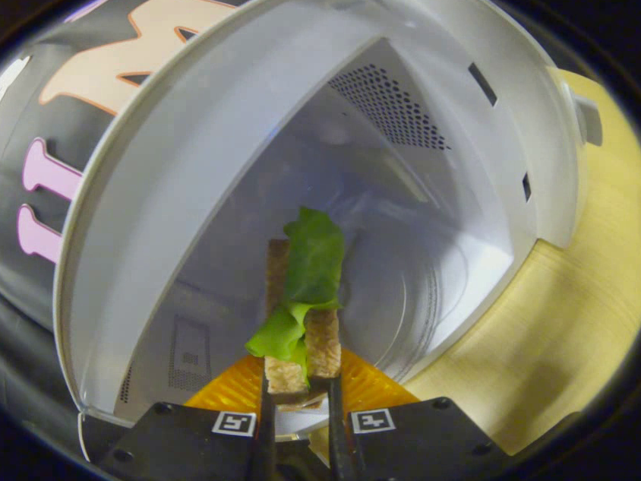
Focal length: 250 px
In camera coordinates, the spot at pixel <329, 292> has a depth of 10.8 cm.
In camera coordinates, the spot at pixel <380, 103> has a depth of 9.3 cm.
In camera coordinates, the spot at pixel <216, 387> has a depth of 8.0 cm.
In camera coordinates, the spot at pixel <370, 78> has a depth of 7.5 cm.
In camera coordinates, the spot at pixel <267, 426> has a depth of 6.0 cm.
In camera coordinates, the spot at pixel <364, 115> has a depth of 11.3 cm.
